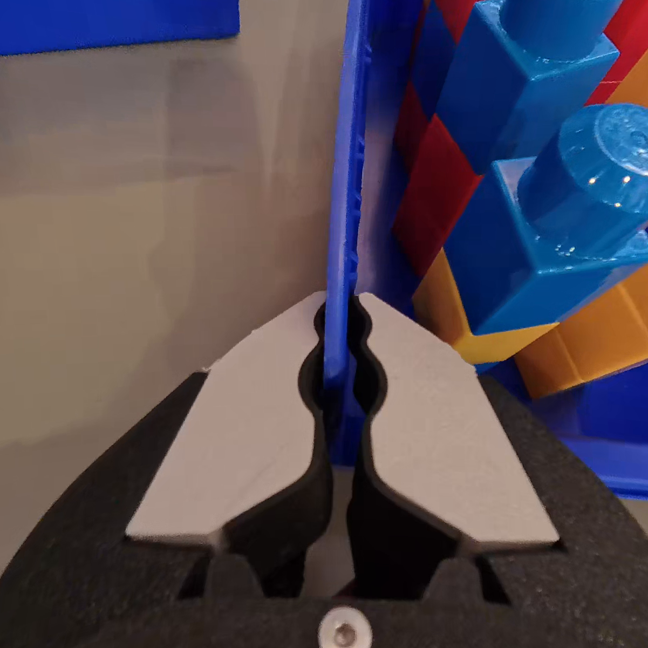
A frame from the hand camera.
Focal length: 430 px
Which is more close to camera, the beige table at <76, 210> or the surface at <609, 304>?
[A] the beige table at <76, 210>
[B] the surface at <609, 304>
B
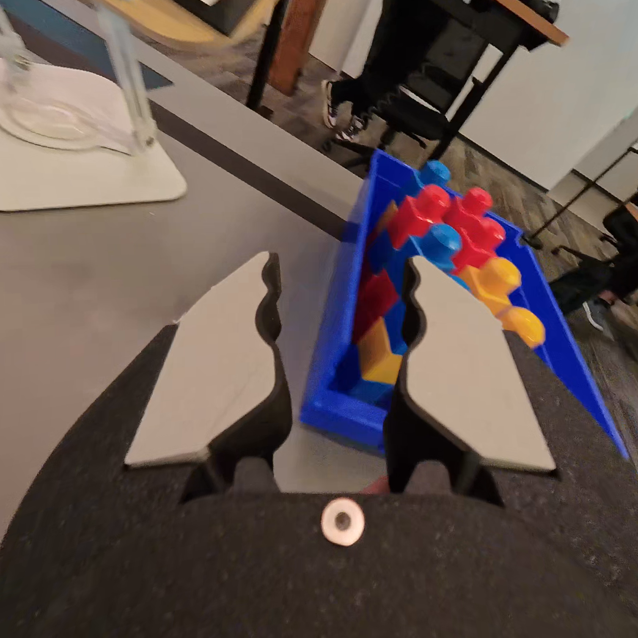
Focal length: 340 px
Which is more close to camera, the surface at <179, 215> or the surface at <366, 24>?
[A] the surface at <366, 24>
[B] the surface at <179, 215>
B
